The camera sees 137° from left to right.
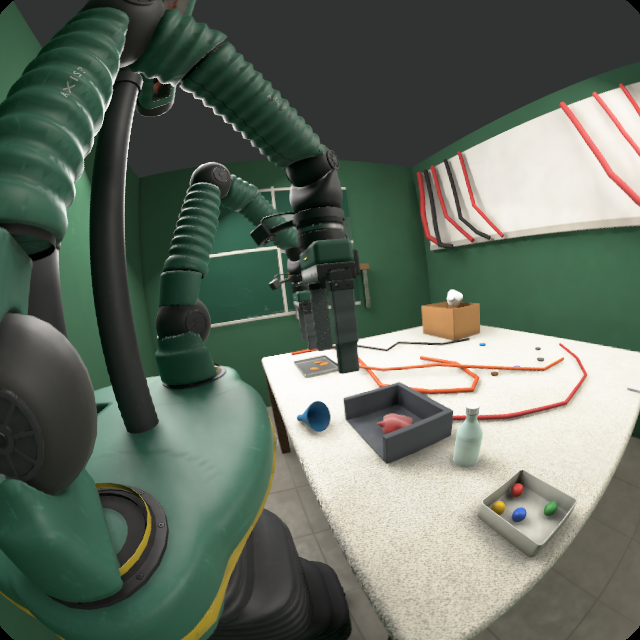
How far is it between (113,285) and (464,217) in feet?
9.336

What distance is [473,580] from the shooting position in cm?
22.1

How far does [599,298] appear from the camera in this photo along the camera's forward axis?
1153 mm

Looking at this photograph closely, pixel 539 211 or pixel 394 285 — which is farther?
pixel 394 285

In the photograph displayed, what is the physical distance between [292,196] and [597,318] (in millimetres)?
2231

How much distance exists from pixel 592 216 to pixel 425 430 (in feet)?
6.373

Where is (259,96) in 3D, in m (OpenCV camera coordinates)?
(-0.063, -0.232, 0.204)

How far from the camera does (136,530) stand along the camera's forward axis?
0.370 feet

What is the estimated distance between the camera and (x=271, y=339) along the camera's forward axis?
103.92 inches

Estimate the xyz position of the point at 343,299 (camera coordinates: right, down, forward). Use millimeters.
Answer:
(26, -22, 289)

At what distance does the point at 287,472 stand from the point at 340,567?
0.840 m

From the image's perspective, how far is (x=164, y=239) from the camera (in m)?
2.218

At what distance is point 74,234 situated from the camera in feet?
3.323

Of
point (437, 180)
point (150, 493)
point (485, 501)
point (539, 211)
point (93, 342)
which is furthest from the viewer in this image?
point (437, 180)

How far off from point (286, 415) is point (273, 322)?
175.9cm

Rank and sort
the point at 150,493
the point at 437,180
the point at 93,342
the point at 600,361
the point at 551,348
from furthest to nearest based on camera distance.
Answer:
the point at 437,180 > the point at 93,342 > the point at 551,348 > the point at 600,361 > the point at 150,493

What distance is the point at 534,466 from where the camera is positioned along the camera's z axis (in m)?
0.417

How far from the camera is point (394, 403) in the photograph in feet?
2.895

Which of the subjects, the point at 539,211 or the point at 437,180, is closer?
the point at 539,211

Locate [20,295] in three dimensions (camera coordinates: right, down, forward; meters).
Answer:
(-0.183, -0.015, 0.088)

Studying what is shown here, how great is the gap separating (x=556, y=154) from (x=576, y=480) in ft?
7.083

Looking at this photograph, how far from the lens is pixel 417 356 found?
139.9cm

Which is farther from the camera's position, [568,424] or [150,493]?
[568,424]
